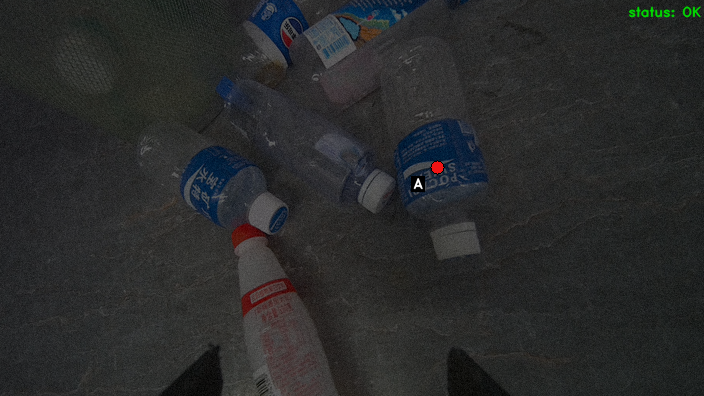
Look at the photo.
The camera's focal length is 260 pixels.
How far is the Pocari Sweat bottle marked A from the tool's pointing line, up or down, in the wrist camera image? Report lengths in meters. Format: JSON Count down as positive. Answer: {"down_m": -0.033}
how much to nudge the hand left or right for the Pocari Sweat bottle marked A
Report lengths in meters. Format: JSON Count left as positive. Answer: {"left_m": -0.073}
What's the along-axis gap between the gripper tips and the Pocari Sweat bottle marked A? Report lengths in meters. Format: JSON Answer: {"value_m": 0.112}
